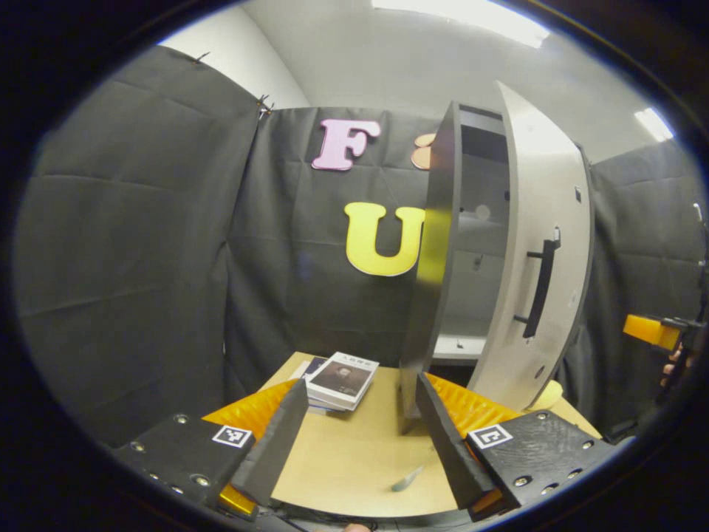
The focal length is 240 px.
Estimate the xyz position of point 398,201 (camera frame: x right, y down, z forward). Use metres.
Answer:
(0.192, -0.324, 0.992)

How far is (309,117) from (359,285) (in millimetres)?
1041

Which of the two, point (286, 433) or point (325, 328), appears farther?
point (325, 328)

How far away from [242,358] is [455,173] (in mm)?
1248

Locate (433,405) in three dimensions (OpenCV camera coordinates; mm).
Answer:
(43, 87, 103)

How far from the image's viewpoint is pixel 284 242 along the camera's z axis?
101.4cm

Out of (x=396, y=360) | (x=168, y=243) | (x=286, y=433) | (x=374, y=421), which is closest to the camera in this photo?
(x=286, y=433)

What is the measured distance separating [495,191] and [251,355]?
53.23 inches

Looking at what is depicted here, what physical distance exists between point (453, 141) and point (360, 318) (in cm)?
81.9

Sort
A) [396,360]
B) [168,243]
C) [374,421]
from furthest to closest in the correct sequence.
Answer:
[396,360] → [168,243] → [374,421]

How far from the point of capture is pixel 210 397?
857 millimetres

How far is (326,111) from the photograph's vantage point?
3.443 ft

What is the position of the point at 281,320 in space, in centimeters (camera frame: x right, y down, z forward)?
(-33.5, 28.1, 102.2)

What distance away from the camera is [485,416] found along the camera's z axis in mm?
81

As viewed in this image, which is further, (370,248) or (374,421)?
(370,248)

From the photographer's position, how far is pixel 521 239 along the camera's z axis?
0.230 m

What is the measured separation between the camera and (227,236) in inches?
40.05

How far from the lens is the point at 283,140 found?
1030 millimetres

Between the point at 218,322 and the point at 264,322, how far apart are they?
22.4cm

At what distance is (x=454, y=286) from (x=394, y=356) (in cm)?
48.1

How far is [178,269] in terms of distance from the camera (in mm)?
799

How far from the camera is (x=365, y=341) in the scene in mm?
988

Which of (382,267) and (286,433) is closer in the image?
(286,433)
